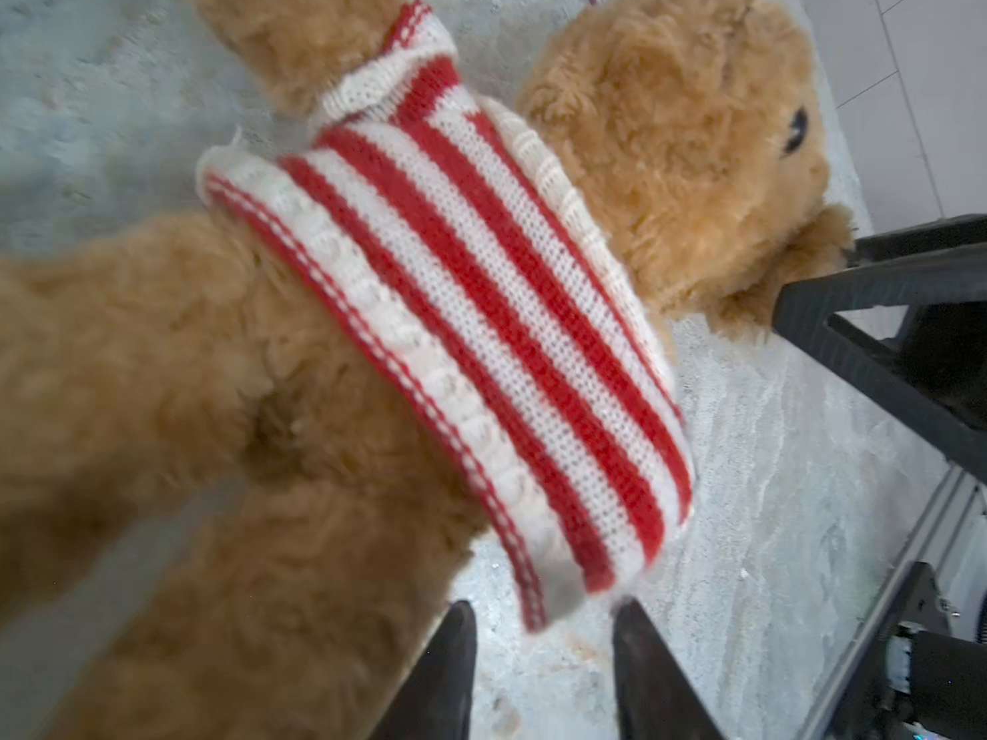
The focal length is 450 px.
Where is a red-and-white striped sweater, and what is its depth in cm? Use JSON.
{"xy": [429, 218], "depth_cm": 10.4}
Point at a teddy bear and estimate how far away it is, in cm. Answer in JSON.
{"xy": [238, 341], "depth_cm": 9.3}
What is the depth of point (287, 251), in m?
0.093
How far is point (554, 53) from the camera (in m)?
0.139
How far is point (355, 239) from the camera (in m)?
0.096
